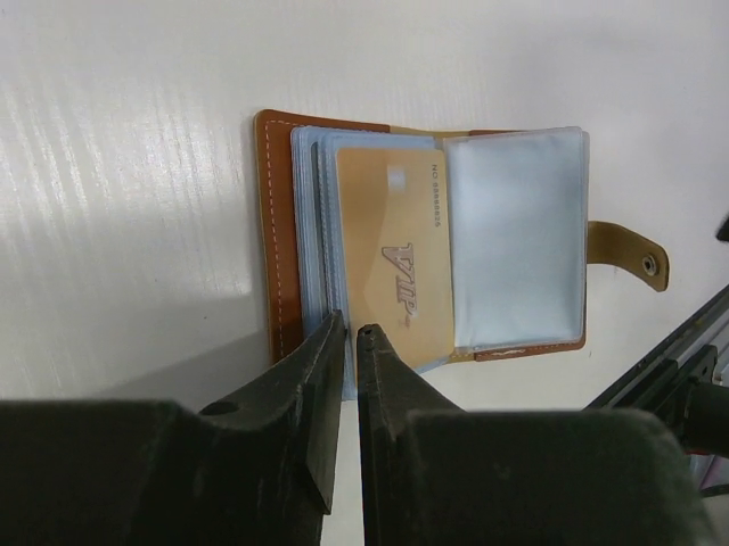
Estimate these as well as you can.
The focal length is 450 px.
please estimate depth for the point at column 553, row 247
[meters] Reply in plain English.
Measured from the camera, the point at column 553, row 247 is 0.196 meters away.
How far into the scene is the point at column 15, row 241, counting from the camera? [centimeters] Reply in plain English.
The z-distance from the camera to the point at column 15, row 241 is 10.9 centimeters.
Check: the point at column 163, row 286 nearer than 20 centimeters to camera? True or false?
true
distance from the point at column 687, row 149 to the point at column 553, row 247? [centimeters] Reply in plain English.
Measured in 3D, the distance from the point at column 687, row 149 to the point at column 553, row 247 is 31.4 centimeters.
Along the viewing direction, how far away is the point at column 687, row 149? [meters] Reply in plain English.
The camera is separated from the point at column 687, row 149 by 0.404 meters.
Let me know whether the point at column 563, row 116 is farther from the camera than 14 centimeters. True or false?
true
